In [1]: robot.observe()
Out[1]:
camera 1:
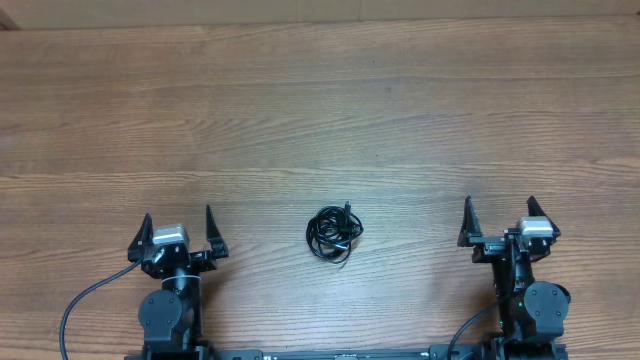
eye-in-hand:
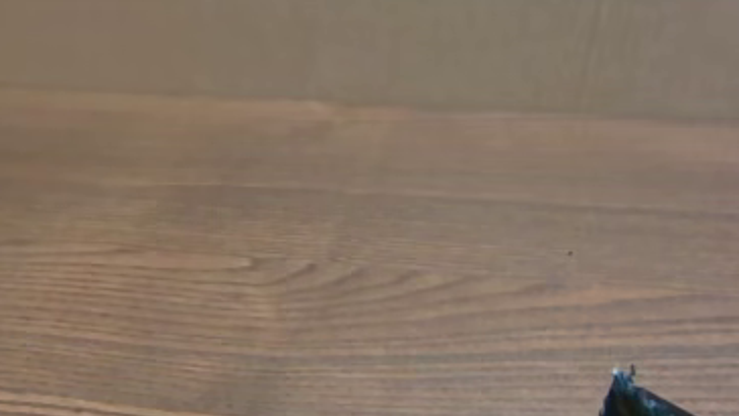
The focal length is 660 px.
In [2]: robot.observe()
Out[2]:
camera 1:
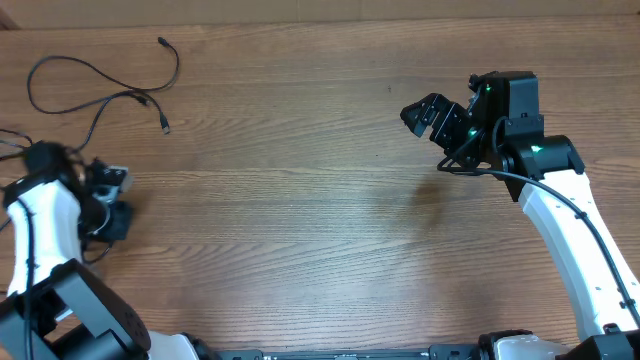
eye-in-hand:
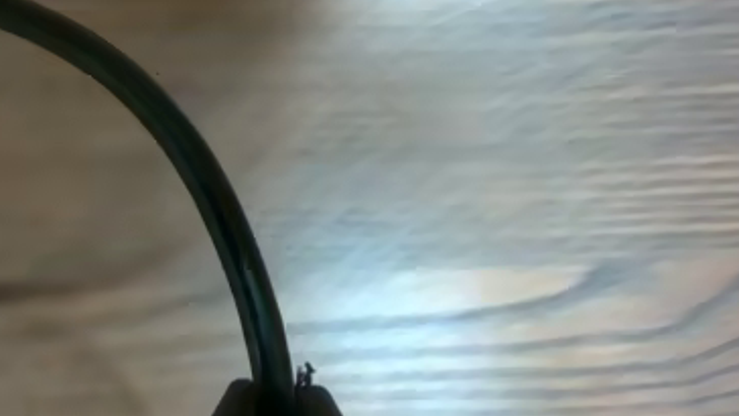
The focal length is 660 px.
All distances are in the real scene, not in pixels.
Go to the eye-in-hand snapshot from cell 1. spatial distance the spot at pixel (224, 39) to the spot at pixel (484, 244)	12.5 inches
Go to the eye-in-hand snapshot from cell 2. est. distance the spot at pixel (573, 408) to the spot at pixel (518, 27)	4.1 inches
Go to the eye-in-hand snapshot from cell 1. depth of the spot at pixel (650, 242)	17.7 inches
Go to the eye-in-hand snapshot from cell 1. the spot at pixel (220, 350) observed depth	13.4 inches
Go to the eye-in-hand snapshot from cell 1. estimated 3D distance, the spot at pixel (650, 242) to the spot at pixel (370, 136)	8.9 inches
